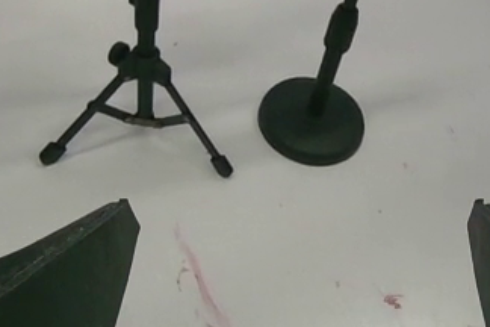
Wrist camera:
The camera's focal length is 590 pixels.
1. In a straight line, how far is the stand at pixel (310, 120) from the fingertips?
44.8 centimetres
